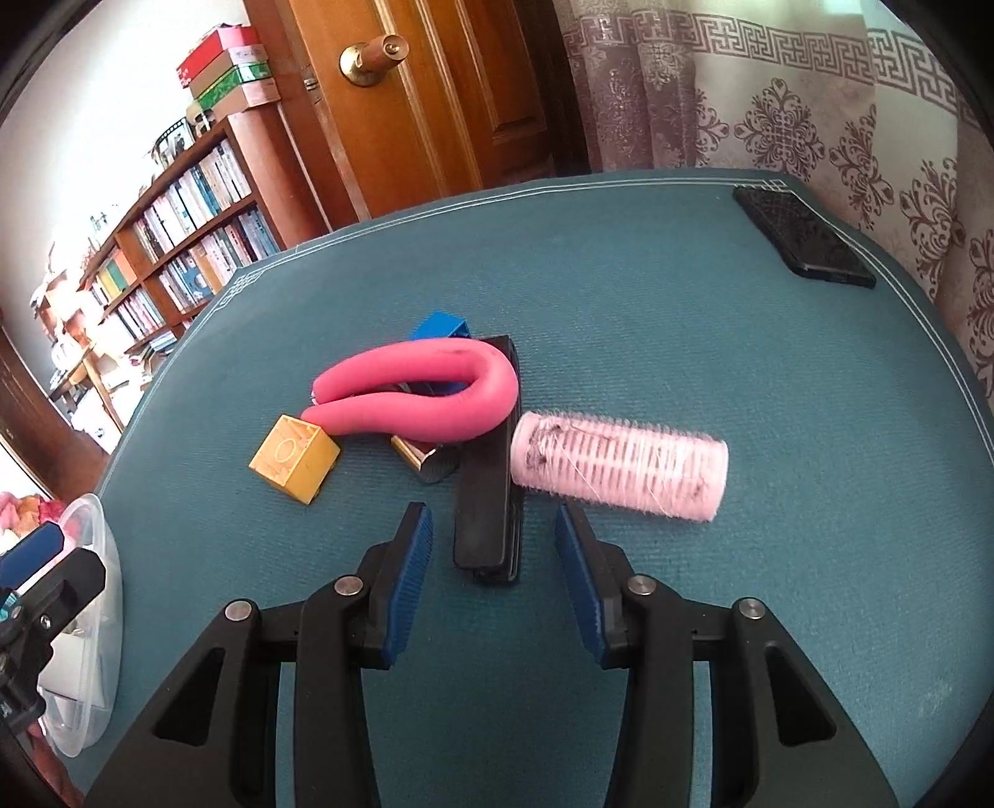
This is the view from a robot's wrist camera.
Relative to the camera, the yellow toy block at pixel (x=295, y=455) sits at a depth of 151 mm.
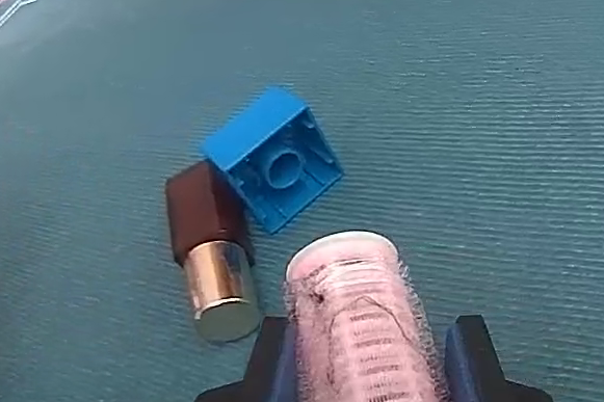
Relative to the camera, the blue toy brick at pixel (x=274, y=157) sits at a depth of 183 mm.
